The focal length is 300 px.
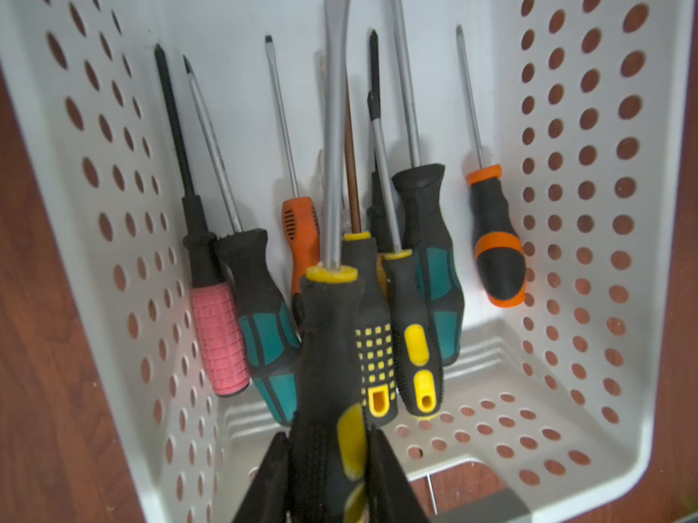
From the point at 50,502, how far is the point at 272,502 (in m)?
0.201

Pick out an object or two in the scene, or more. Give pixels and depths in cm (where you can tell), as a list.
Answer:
- white bin (581, 225): 15.7 cm
- black-and-yellow screwdriver (329, 346)

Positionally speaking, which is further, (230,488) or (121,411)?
(230,488)

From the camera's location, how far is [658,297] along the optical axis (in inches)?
5.25

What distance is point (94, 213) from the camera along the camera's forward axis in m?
0.083

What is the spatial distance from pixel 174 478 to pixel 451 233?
7.13 inches

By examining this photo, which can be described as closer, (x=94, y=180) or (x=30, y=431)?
(x=94, y=180)

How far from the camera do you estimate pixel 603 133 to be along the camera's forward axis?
14.0 cm

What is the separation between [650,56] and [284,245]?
170 mm

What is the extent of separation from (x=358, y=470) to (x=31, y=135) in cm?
11.4

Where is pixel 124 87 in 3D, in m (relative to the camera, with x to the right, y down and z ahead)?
(-0.089, -0.064, 0.114)

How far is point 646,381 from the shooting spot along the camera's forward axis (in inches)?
5.56

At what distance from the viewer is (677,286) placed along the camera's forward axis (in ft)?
0.845

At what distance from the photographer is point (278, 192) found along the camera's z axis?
164 millimetres

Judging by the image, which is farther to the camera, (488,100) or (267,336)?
(488,100)

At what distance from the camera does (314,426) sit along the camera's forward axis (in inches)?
3.01

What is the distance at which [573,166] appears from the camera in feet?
0.505

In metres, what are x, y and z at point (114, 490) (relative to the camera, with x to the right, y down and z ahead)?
(-0.141, 0.128, 0.168)
